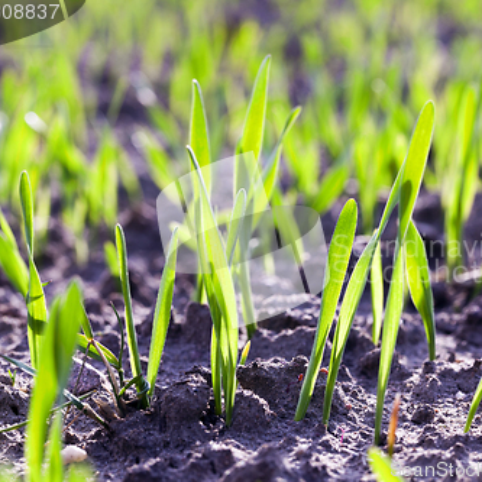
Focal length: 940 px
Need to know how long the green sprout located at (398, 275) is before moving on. Roughly 10cm
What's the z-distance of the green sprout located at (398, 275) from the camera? Roughly 29cm
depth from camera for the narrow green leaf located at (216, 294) Roughly 29cm
